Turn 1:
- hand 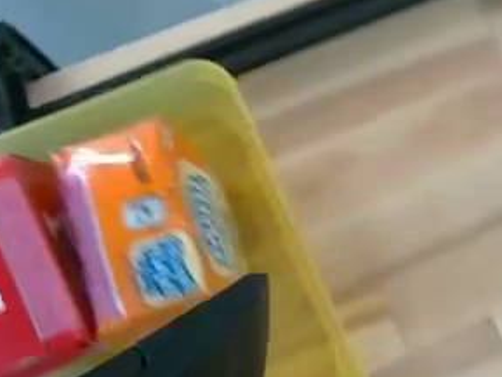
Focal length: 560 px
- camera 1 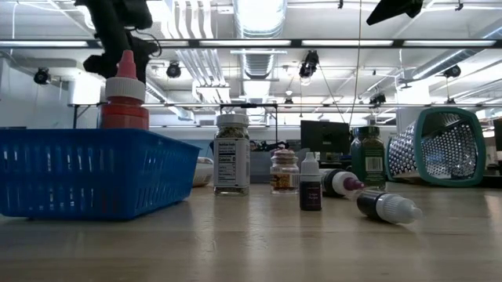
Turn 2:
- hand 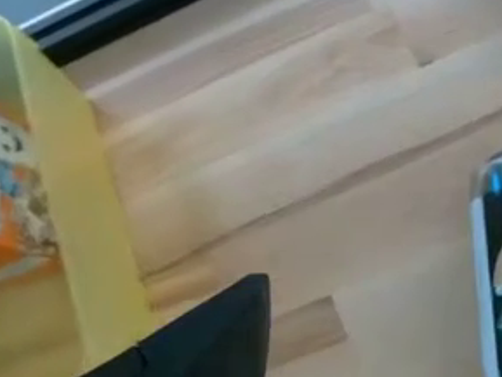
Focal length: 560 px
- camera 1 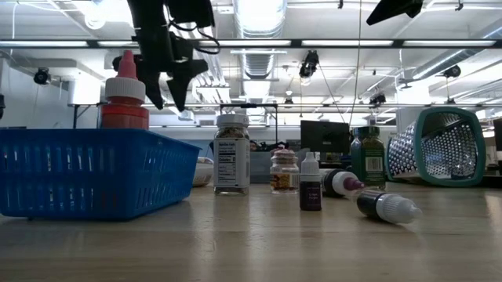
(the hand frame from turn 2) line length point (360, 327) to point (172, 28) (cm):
19.8
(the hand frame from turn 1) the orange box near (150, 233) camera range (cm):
19.3
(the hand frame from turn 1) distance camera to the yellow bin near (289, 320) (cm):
30.8
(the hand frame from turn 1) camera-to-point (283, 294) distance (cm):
31.1
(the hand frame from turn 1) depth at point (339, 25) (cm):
32.5
